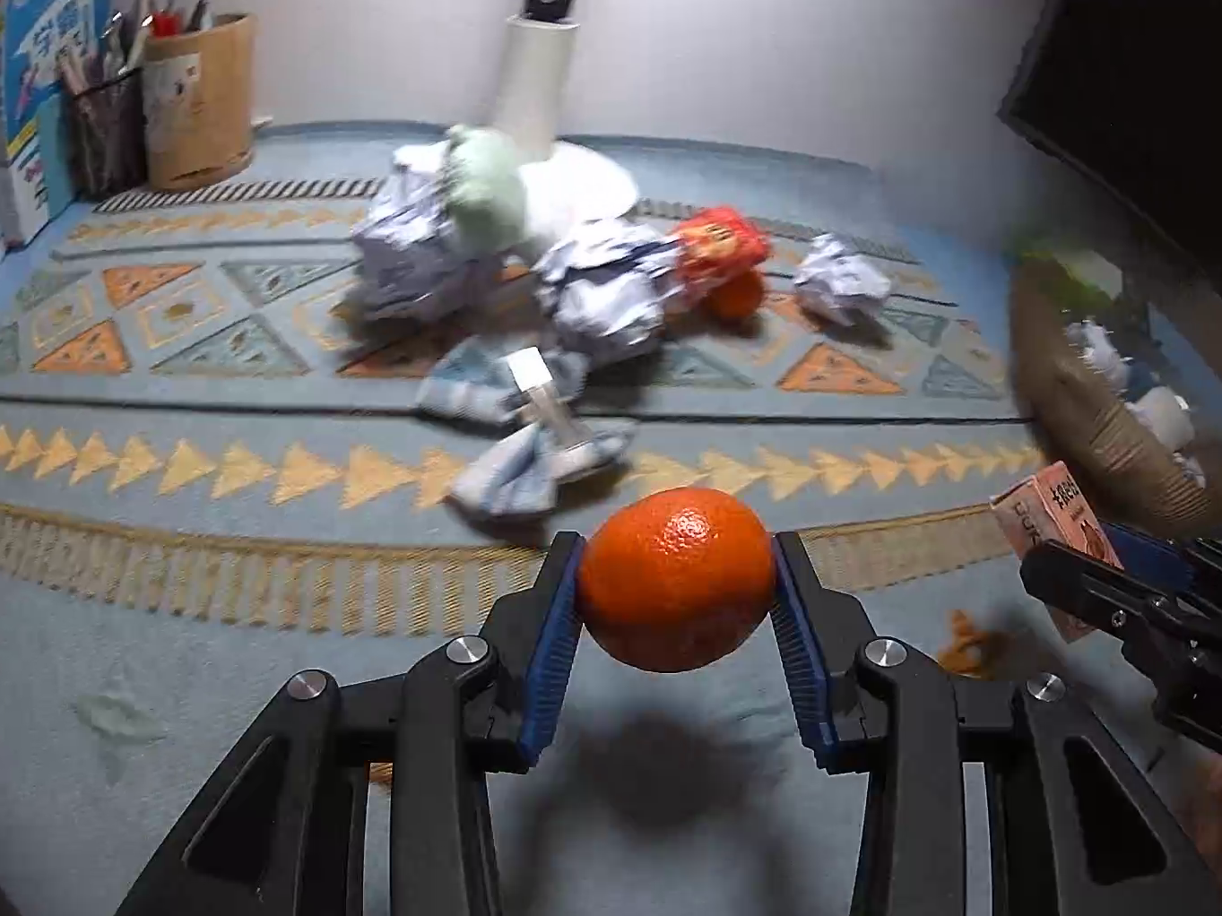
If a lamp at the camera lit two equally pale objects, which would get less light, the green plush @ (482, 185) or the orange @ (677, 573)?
The green plush.
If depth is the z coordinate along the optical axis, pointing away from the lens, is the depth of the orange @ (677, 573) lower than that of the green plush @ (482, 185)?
Yes.
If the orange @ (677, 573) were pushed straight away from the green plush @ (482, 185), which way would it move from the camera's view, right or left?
Right.
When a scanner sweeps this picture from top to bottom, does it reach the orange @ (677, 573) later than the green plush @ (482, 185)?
Yes.
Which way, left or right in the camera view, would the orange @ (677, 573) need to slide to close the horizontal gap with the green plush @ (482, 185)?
Left.
